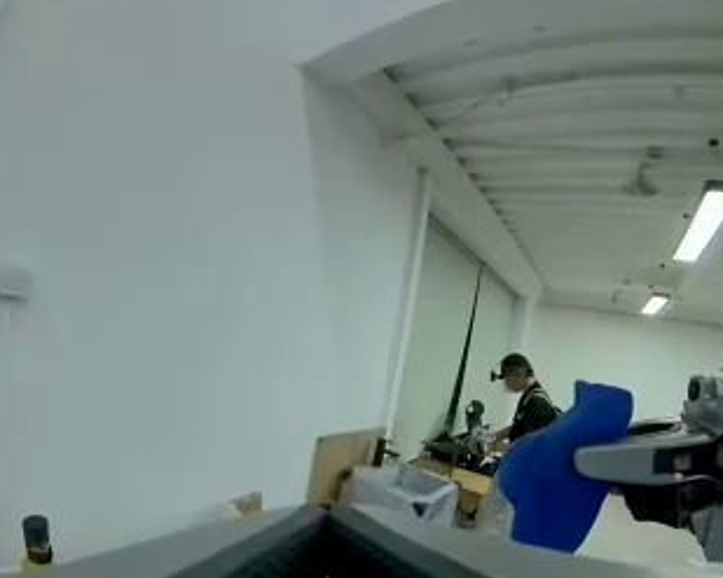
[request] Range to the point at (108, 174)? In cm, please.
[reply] About 89.5 centimeters.
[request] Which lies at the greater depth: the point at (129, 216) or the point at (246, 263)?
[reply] That would be the point at (246, 263).
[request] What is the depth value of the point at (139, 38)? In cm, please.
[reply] The point at (139, 38) sits about 92.0 centimeters away.
